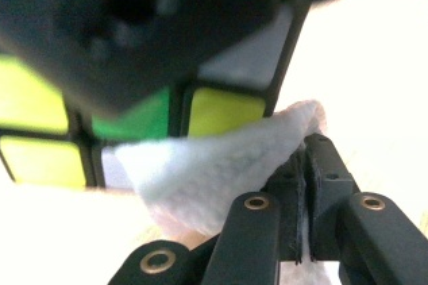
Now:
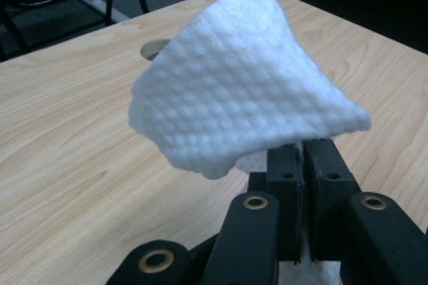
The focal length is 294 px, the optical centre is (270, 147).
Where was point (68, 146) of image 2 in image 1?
out of view
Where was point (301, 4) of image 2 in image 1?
out of view
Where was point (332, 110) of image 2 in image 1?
moved
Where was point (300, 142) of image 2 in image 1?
moved
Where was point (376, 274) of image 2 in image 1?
on the gripper
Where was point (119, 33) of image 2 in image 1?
out of view
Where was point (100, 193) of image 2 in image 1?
out of view
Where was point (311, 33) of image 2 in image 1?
out of view
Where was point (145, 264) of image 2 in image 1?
on the gripper
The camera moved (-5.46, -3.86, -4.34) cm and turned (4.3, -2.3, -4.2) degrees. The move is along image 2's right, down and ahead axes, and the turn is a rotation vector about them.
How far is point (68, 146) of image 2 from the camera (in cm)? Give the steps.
In image 1: out of view, so can't triangulate
Estimated depth ≈ 23.3 cm
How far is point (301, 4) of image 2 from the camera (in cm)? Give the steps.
In image 1: out of view, so can't triangulate
Estimated depth ≈ 46.0 cm
